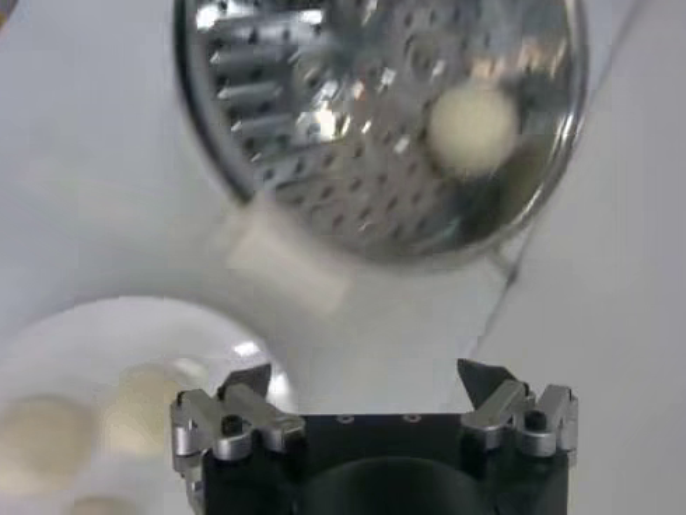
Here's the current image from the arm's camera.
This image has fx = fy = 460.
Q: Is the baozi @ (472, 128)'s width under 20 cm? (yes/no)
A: Yes
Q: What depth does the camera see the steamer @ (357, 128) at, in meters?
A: 0.356 m
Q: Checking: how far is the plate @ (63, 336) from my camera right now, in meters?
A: 0.394 m
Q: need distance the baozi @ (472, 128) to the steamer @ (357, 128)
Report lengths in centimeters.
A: 8.8 cm
